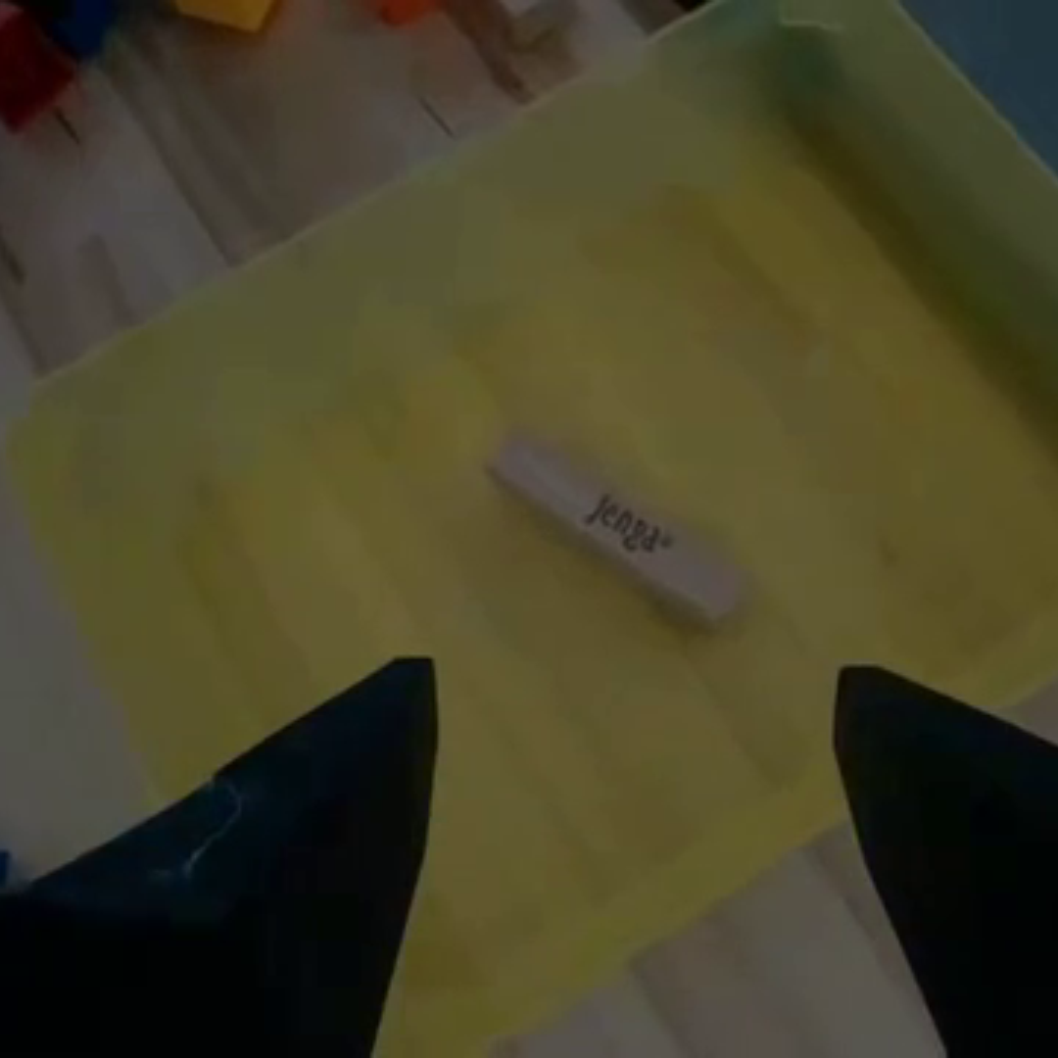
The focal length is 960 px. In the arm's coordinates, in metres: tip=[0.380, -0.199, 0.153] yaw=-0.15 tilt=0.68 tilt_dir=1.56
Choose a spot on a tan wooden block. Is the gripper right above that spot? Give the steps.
Tan wooden block: pixel (618, 530)
Spot straight below the gripper: (662, 780)
Offset right in the picture ~ -0.011 m
Offset up in the picture ~ 0.063 m
Picture right, in the arm's axes = (cos(yaw), sin(yaw)) = (cos(-0.15), sin(-0.15)) = (0.989, -0.149)
Picture up, in the arm's axes = (-sin(yaw), cos(yaw)) = (0.149, 0.989)
Move = offset right * picture right + offset up * picture up = -0.011 * (0.989, -0.149) + 0.063 * (0.149, 0.989) = (-0.001, 0.064) m
Target = tip + move = (0.380, -0.199) + (-0.001, 0.064) = (0.379, -0.135) m
Distance to move = sqrt((-0.001)**2 + 0.064**2) = 0.064 m
Lined up (within 0.02 m)? 0.064 >= 0.02, so no
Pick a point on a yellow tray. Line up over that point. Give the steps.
Yellow tray: pixel (1018, 324)
Spot straight below the gripper: (662, 780)
Offset right in the picture ~ 0.102 m
Offset up in the picture ~ 0.123 m
Picture right, in the arm's axes = (cos(yaw), sin(yaw)) = (cos(-0.15), sin(-0.15)) = (0.989, -0.149)
Picture up, in the arm's axes = (-sin(yaw), cos(yaw)) = (0.149, 0.989)
Move = offset right * picture right + offset up * picture up = 0.102 * (0.989, -0.149) + 0.123 * (0.149, 0.989) = (0.119, 0.106) m
Target = tip + move = (0.380, -0.199) + (0.119, 0.106) = (0.499, -0.093) m
Distance to move = sqrt(0.119**2 + 0.106**2) = 0.159 m
Already lined up (within 0.02 m)? 0.159 >= 0.02, so no
